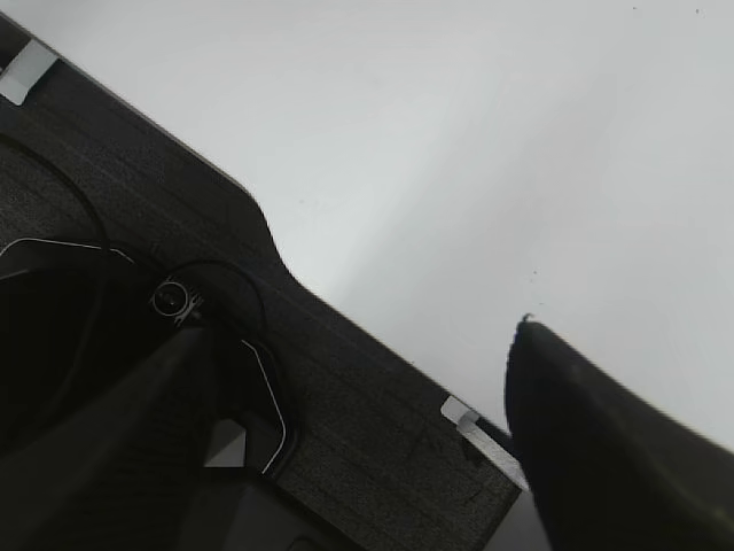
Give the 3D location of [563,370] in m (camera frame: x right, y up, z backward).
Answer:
(0.033, -0.020, -0.097)

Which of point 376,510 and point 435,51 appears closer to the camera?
point 435,51

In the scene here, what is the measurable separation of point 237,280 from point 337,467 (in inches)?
14.75

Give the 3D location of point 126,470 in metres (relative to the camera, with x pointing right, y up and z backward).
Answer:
(-0.034, -0.030, -0.079)

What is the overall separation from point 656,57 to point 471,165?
0.117 metres

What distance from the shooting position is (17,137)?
106.6cm

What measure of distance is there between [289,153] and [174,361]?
0.691ft

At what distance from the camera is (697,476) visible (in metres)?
0.068

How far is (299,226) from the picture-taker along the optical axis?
11.47 inches

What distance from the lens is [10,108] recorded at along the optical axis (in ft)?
3.515

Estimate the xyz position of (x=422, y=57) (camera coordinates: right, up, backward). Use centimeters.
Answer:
(2.9, 10.6, -30.5)

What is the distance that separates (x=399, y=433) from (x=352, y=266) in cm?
77.0

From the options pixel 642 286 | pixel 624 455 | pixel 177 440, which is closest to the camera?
pixel 624 455

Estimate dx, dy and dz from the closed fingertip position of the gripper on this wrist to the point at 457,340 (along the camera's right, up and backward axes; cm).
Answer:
(4.5, -1.7, -16.0)

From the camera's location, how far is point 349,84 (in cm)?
30.3

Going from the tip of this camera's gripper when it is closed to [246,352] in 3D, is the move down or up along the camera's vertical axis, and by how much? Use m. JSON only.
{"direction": "down", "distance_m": 0.143}

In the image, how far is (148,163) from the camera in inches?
41.49

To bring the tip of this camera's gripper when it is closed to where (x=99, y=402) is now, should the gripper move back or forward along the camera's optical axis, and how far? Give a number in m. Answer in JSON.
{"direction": "back", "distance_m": 0.033}

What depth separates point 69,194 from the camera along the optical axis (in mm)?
1046

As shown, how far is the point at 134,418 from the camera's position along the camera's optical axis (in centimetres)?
8.3

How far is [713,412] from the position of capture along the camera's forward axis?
0.903 ft

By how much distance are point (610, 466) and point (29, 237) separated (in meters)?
1.160

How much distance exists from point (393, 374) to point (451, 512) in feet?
0.827

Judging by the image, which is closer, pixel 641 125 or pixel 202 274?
pixel 641 125

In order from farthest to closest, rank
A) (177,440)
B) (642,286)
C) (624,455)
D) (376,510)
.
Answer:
1. (376,510)
2. (642,286)
3. (177,440)
4. (624,455)

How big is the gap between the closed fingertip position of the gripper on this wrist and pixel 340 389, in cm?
90.6

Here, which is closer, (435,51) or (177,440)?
(177,440)
